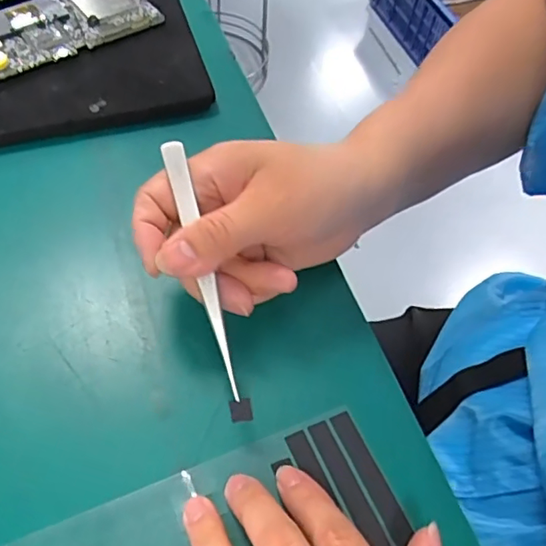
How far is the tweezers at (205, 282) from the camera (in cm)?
25.1
